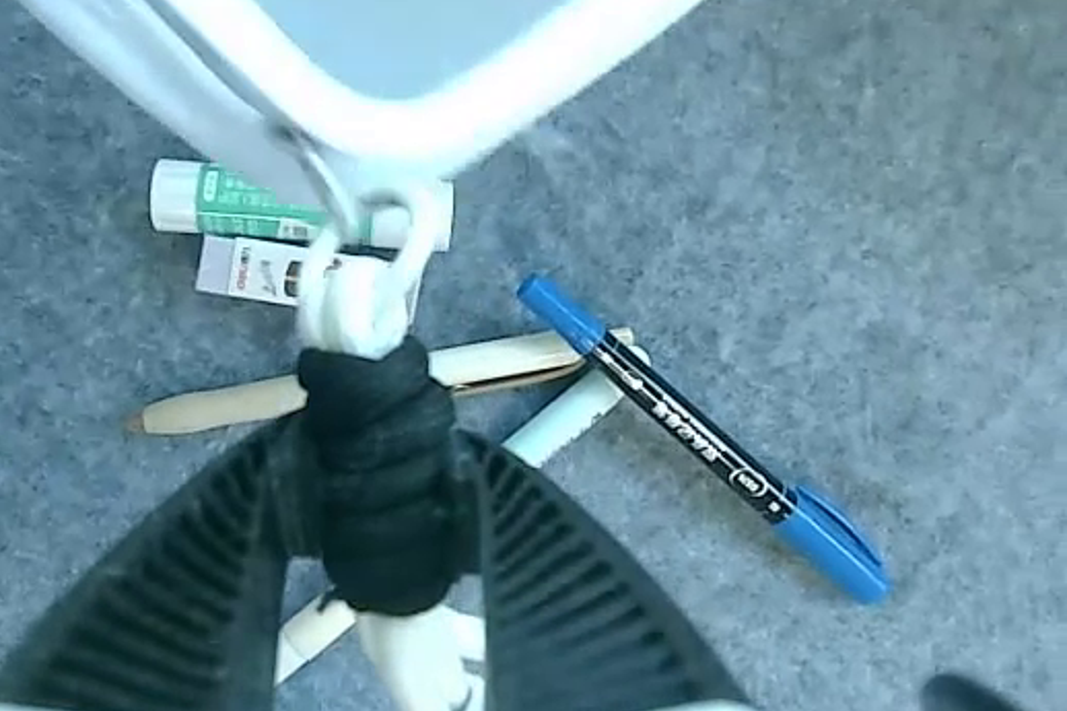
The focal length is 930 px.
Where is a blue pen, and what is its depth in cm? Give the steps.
Position in the image: (804, 518)
Edge pixels: (524, 283), (886, 588)
Size in pixels = √((886 − 524)² + (588 − 283)²) = 473 px
Actual size ≈ 14.1 cm
Depth = focal length × actual size ÷ size in pixels = 930 × 14.1 ÷ 473 = 27.7 cm
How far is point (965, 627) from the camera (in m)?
0.282
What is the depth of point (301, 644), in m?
0.260
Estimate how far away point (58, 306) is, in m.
0.267
